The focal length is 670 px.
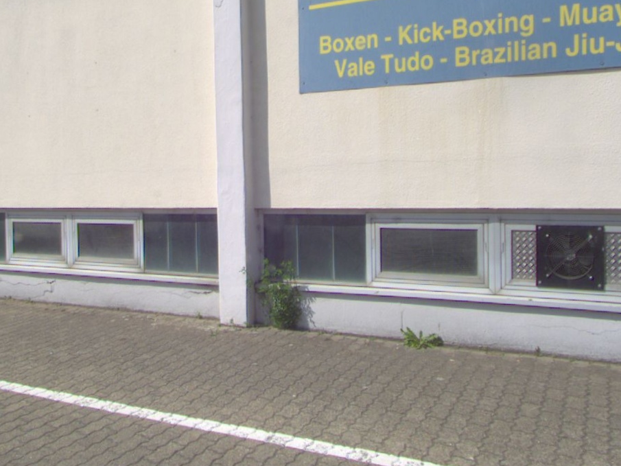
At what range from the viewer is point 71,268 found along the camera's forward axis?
22.9 feet

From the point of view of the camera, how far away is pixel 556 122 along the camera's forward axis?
4990 mm

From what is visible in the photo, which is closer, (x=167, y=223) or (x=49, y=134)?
(x=167, y=223)

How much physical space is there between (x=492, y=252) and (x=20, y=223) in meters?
5.02

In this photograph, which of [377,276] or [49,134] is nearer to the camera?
[377,276]

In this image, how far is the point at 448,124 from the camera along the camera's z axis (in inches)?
208

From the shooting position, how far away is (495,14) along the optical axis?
5.04 meters

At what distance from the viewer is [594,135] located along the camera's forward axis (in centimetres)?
491

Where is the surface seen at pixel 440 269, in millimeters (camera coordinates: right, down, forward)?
(992, 268, 5446)

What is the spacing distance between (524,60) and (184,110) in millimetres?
2986

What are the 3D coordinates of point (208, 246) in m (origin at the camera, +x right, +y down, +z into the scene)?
(-0.95, 0.12, 6.15)

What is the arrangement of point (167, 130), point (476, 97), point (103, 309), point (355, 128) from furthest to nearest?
1. point (103, 309)
2. point (167, 130)
3. point (355, 128)
4. point (476, 97)

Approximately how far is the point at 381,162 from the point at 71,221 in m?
3.48

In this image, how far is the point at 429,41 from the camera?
5248 mm

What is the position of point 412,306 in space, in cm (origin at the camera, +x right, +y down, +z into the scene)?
(78, 55, 546)

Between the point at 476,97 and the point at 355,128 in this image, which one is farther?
the point at 355,128

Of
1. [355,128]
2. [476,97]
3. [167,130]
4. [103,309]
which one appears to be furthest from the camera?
[103,309]

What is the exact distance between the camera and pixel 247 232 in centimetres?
587

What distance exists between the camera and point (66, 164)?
6.86 m

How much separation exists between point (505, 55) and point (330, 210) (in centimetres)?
175

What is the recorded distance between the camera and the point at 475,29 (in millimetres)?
5077

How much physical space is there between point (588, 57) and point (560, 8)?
0.38m

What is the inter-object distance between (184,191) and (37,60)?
2.35 metres
